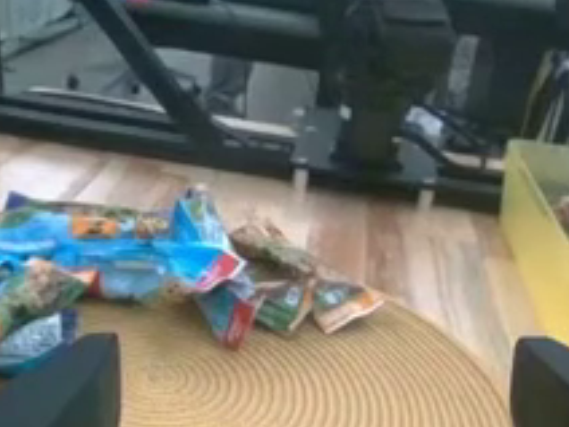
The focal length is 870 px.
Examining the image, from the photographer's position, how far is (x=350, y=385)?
1.495 ft

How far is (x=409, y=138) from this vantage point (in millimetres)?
759

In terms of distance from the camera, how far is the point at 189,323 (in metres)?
0.483

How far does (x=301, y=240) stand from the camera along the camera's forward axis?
0.607 m

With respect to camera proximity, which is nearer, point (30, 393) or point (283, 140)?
point (30, 393)

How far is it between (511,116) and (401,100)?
0.395 m

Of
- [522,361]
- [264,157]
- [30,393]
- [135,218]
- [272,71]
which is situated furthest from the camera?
[272,71]

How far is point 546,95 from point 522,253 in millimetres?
488

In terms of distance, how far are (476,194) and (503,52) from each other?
0.370 meters

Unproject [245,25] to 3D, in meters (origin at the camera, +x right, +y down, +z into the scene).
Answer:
(-0.041, -0.192, 0.895)

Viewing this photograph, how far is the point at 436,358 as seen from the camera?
494 mm

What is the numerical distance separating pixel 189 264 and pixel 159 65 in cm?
25.4

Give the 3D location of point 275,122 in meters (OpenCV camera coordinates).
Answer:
(-0.009, -0.078, 0.751)

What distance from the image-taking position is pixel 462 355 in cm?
50.1

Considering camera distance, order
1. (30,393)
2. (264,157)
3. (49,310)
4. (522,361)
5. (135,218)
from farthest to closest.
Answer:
1. (264,157)
2. (135,218)
3. (49,310)
4. (522,361)
5. (30,393)

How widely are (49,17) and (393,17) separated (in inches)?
11.37

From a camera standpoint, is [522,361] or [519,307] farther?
[519,307]

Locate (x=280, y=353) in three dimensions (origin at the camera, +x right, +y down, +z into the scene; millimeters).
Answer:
(-3, 75, 470)

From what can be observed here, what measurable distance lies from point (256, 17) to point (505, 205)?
1.170ft

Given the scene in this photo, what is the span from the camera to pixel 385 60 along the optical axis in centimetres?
69.1

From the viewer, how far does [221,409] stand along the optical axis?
417 millimetres

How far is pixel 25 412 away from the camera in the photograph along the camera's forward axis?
0.079m

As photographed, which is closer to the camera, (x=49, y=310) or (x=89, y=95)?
(x=49, y=310)
